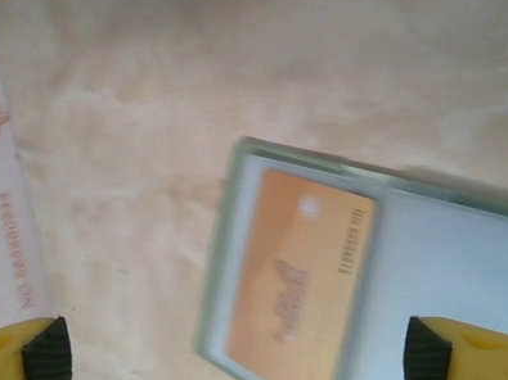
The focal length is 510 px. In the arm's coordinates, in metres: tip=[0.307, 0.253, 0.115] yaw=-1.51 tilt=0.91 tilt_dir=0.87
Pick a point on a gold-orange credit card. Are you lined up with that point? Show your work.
Gold-orange credit card: pixel (308, 245)
Spot straight below the gripper: (442, 286)
Offset right in the image ≈ -0.052 m
Offset up in the image ≈ 0.011 m
Image right, in the arm's axes = (cos(yaw), sin(yaw)) = (cos(-1.51), sin(-1.51)) = (0.061, -0.998)
Image up, in the arm's axes = (-sin(yaw), cos(yaw)) = (0.998, 0.061)
Move = offset right · image right + offset up · image up = -0.052 · (0.061, -0.998) + 0.011 · (0.998, 0.061) = (0.008, 0.053) m
Goal = tip + move = (0.307, 0.253) + (0.008, 0.053) = (0.315, 0.306) m
Distance to move = √(0.008² + 0.053²) = 0.054 m
Lined up (within 0.02 m)? 0.054 ≥ 0.02, so no
